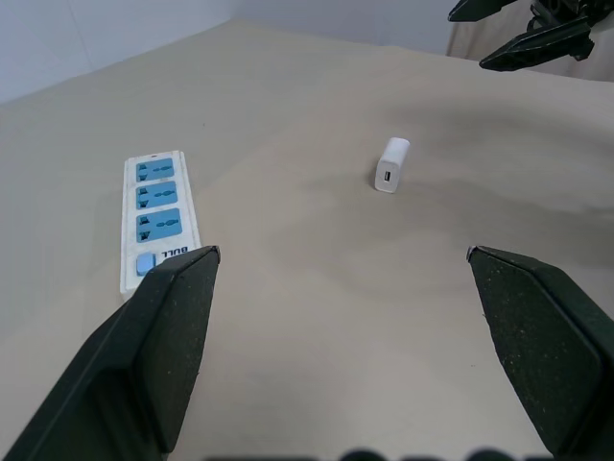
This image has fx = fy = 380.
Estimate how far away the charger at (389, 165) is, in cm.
36.6
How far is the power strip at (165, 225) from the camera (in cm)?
28.4
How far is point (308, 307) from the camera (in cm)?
26.2
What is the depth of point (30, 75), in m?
0.53
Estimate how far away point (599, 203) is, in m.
0.35
